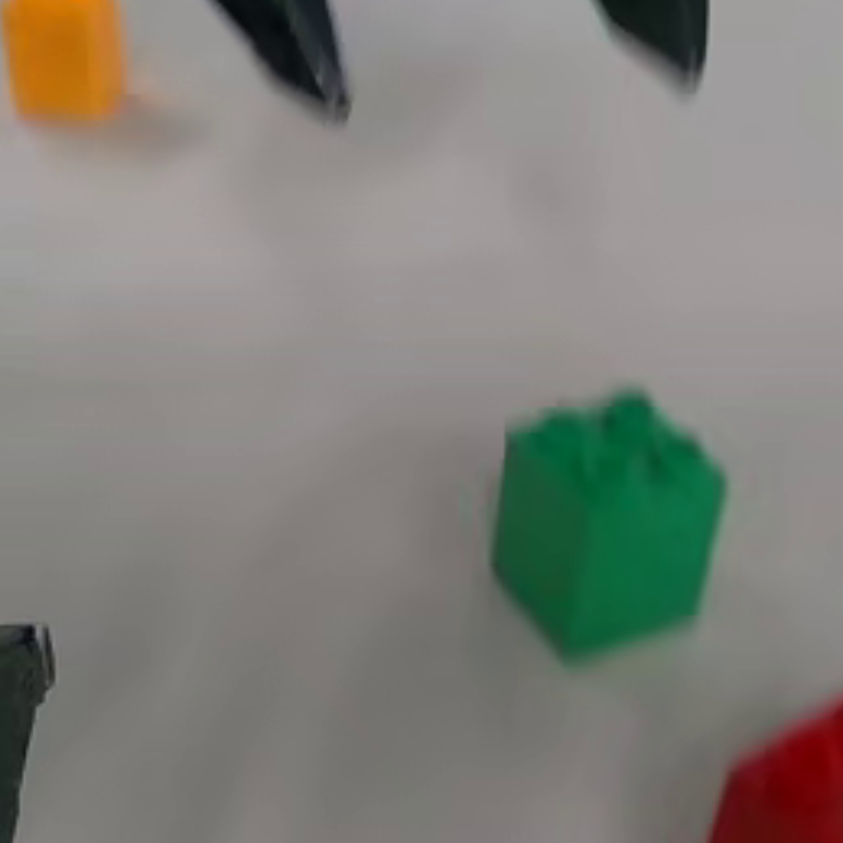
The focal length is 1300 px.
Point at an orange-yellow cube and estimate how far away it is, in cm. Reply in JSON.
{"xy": [60, 40], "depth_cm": 42.0}
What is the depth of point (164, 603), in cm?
25.5
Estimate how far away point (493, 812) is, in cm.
21.8
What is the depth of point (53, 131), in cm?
42.7
